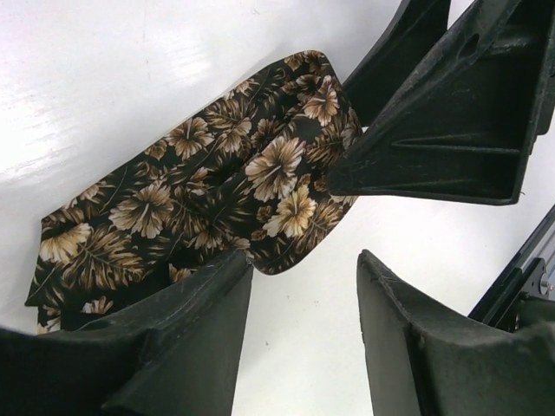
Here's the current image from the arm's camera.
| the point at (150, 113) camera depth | 18.8cm |
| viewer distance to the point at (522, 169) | 14.3cm |
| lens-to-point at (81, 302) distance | 16.1cm |
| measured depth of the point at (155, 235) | 17.5cm |
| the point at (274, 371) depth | 23.4cm |
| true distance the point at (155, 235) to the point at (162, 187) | 2.3cm |
